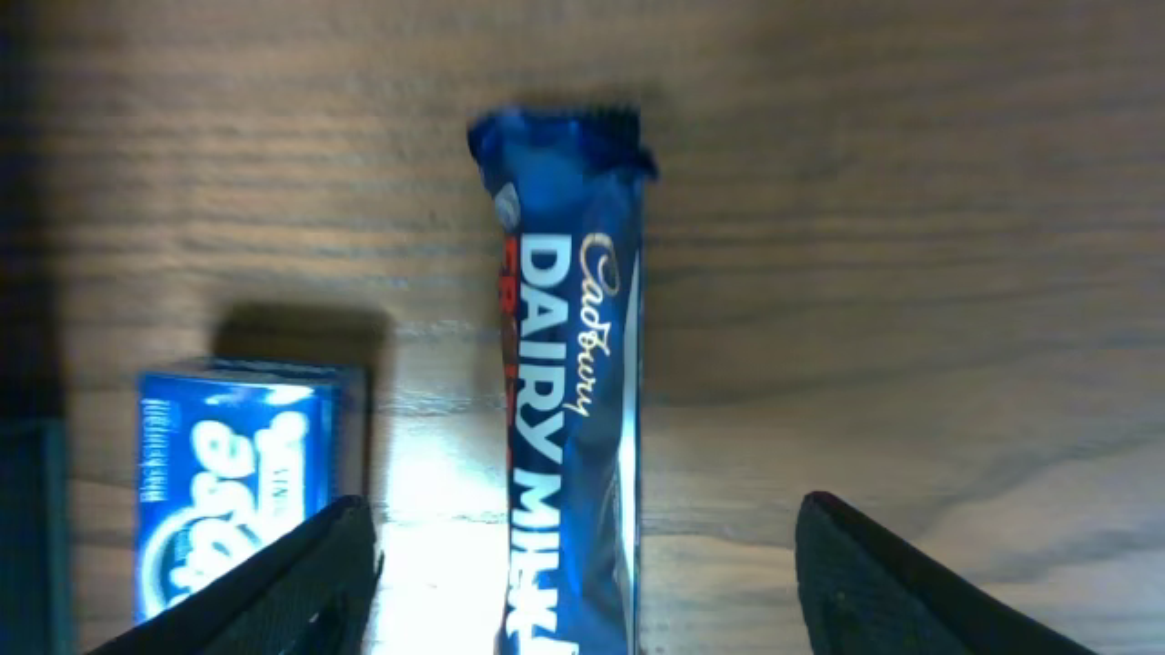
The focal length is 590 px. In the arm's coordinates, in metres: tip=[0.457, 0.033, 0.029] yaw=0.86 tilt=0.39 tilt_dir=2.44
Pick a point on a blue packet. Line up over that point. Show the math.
Blue packet: at (568, 166)
Going straight down, the gripper lands at: (576, 513)
Offset right in the image ≈ -0.002 m
Offset up in the image ≈ 0.063 m
Image right, in the arm's axes = (cos(yaw), sin(yaw)) = (cos(0.86), sin(0.86)) = (0.652, 0.758)
Image up, in the arm's axes = (-sin(yaw), cos(yaw)) = (-0.758, 0.652)
Move = offset right × image right + offset up × image up = -0.002 × (0.652, 0.758) + 0.063 × (-0.758, 0.652) = (-0.049, 0.040) m
Goal = tip + move = (0.457, 0.033) + (-0.049, 0.040) = (0.408, 0.073) m
Length of the move = √((-0.049)² + 0.040²) = 0.063 m
Already lined up (within 0.02 m)? 0.063 ≥ 0.02, so no
